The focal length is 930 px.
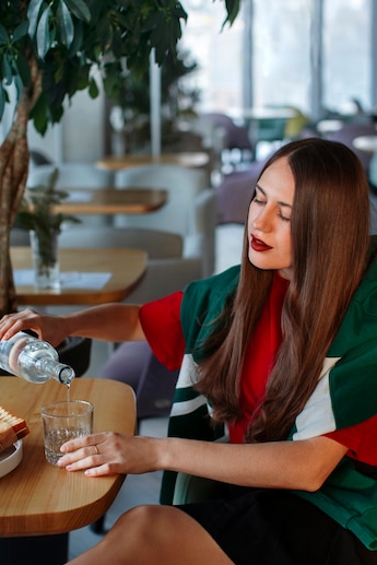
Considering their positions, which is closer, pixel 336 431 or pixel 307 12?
pixel 336 431

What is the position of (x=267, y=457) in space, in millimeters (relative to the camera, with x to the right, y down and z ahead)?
(132, 294, 1557)

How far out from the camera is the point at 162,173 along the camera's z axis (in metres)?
5.60

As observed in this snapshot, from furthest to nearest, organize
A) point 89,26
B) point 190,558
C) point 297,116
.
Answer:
point 297,116
point 89,26
point 190,558

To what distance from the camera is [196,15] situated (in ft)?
44.2

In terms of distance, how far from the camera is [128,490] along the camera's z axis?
325 cm

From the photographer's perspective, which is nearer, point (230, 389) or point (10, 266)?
point (230, 389)

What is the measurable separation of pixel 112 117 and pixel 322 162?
23.1 ft

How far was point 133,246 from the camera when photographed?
419 cm

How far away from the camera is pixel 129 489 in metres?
3.26

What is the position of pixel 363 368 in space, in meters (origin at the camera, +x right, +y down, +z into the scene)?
(0.30, 0.15, 1.58)

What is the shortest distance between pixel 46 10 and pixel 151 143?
21.1 ft

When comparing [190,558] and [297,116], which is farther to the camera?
[297,116]

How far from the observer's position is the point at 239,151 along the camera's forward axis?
1372cm

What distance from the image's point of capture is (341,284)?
1.67 meters

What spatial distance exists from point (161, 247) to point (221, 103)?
11.1 m

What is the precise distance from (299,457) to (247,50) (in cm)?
1344

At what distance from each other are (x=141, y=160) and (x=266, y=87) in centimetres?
820

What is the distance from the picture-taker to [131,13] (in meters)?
2.16

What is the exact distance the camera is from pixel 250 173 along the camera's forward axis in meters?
8.65

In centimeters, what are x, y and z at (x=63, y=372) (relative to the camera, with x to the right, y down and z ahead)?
(-20, 14, 149)

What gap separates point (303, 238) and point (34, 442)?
60cm

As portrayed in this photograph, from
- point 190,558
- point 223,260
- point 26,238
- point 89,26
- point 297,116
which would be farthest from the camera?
point 297,116
